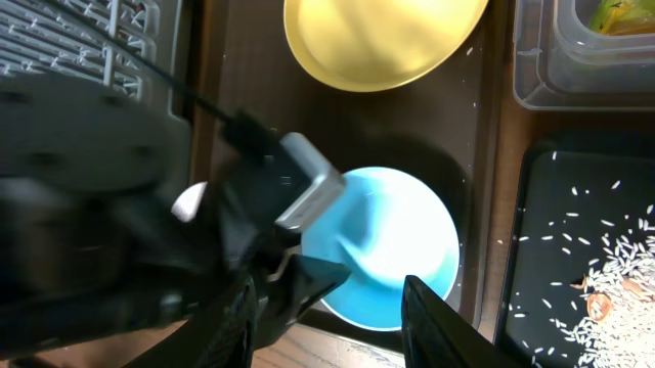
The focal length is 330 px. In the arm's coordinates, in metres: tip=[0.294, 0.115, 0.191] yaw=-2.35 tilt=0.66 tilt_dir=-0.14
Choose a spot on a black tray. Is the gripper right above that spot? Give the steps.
Black tray: at (601, 158)
Going straight down, the gripper lands at: (425, 244)
Offset right in the image ≈ 0.119 m
Offset up in the image ≈ 0.064 m
Image right, in the arm's axes = (cos(yaw), sin(yaw)) = (cos(-2.35), sin(-2.35)) = (-0.703, -0.711)
Image up, in the arm's axes = (-sin(yaw), cos(yaw)) = (0.711, -0.703)
Move = offset right · image right + offset up · image up = 0.119 · (-0.703, -0.711) + 0.064 · (0.711, -0.703) = (-0.038, -0.130) m
Goal = tip + move = (0.294, 0.115) + (-0.038, -0.130) = (0.256, -0.015) m
Distance to move = √((-0.038)² + (-0.130)²) = 0.135 m
Lined up (within 0.02 m)? 0.135 ≥ 0.02, so no
